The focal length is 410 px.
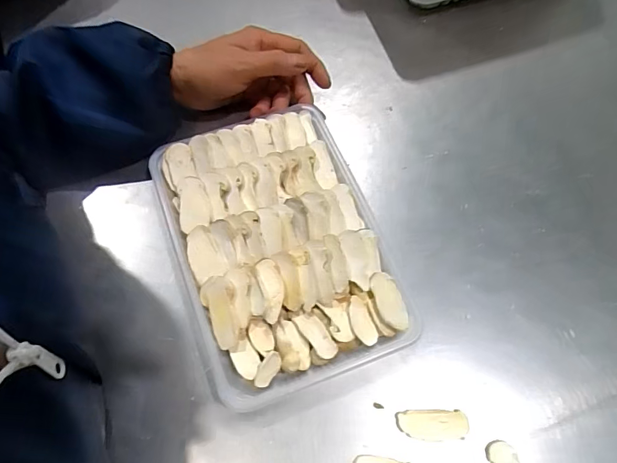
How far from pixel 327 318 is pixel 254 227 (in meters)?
0.092

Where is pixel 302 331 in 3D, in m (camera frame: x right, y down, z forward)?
(-0.006, 0.077, 0.310)

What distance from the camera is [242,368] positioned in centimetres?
29.5

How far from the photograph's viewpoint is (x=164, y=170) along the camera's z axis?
0.349 m

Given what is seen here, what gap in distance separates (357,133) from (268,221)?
14.2 centimetres

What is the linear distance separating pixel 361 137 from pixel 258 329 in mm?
210

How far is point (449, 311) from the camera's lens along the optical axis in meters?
0.340

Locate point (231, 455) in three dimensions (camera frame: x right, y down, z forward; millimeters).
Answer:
(-58, 165, 287)

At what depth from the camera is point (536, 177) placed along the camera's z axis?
39.2 cm

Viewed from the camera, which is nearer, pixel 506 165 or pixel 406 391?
pixel 406 391

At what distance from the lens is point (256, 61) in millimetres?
343

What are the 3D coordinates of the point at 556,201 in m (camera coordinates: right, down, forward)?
(0.221, -0.026, 0.385)

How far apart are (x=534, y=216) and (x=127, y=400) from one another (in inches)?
14.77

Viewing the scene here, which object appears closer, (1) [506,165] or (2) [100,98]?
(2) [100,98]

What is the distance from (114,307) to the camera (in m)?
0.321

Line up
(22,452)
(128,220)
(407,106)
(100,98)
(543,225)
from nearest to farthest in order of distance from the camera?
(22,452) → (100,98) → (543,225) → (407,106) → (128,220)

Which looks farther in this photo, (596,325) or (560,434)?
(596,325)

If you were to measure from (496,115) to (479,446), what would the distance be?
29.6 cm

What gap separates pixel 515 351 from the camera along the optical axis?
0.330m

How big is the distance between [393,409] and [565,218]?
23.1 cm

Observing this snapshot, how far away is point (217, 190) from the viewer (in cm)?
33.9

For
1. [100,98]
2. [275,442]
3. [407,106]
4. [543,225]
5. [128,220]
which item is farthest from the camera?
[128,220]

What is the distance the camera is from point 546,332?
33.8 cm
